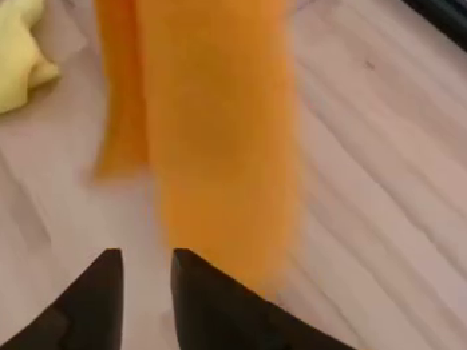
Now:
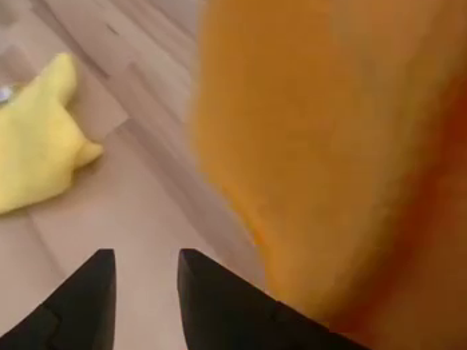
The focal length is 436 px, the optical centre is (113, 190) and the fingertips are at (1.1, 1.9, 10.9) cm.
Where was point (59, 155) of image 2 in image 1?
[19, 72]
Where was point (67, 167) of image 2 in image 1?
[24, 84]
